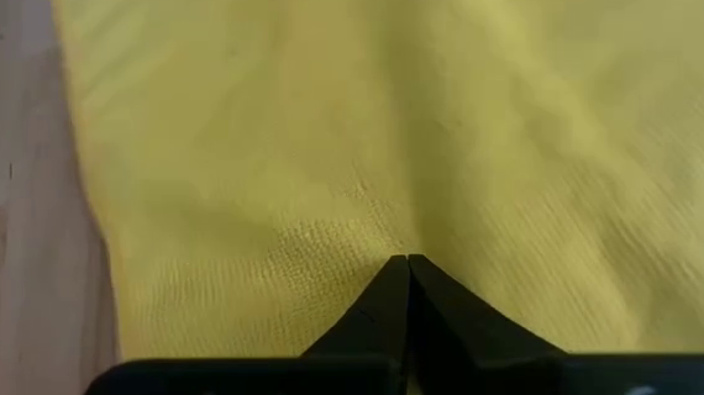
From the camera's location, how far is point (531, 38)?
0.375 feet

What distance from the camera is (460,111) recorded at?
0.111 m

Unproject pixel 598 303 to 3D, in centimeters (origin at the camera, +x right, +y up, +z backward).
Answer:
(5.9, -2.5, -9.3)

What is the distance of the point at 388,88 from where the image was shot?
0.119 m

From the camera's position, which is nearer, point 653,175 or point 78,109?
point 653,175

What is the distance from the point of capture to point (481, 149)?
4.22 inches

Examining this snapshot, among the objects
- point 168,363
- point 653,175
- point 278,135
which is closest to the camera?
point 168,363

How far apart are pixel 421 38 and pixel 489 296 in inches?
2.97

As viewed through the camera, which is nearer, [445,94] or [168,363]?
[168,363]

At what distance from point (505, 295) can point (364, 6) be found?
3.79 inches

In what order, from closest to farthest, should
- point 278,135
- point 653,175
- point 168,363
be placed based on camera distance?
1. point 168,363
2. point 653,175
3. point 278,135

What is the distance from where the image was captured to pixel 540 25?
0.115 m

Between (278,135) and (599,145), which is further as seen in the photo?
(278,135)

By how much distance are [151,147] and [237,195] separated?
0.115 feet

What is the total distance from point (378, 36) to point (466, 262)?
0.073 meters

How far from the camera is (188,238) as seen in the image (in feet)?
0.390

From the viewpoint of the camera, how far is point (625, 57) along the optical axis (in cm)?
10.8

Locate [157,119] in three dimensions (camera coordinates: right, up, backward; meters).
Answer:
(-0.062, 0.025, -0.132)

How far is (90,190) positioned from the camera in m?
0.129

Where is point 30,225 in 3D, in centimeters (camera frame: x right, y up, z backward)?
(-10.3, -0.9, -13.3)

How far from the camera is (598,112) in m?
0.105

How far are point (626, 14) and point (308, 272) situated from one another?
4.56 inches
